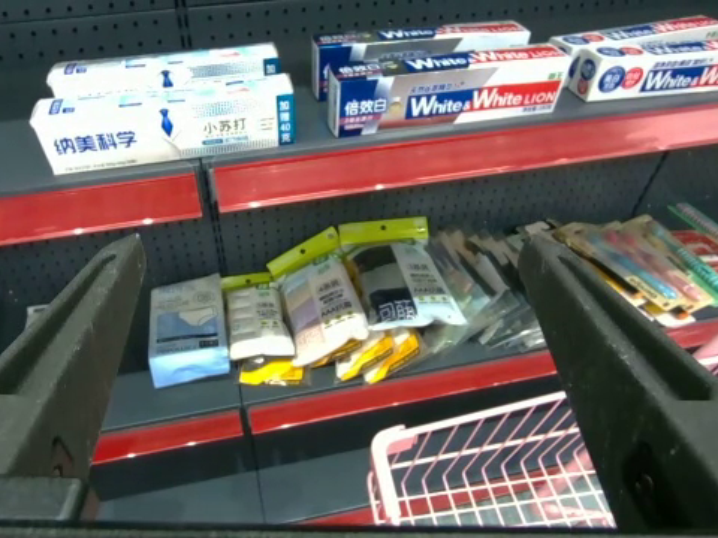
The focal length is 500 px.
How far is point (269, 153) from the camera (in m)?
0.433
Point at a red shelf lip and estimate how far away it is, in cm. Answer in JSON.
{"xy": [287, 180], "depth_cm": 43.9}
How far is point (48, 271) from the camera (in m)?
0.835
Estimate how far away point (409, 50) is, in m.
0.492
